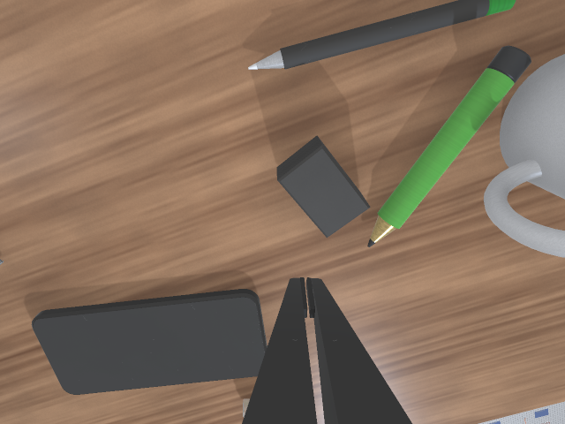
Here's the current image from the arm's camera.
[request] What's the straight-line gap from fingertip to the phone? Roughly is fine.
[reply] 6 inches
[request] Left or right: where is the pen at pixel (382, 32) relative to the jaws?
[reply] right
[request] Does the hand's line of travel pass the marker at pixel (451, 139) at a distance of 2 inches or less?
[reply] nope
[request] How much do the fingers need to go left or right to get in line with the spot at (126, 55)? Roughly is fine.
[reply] 3 inches to the left
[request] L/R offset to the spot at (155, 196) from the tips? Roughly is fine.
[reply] 3 inches to the left
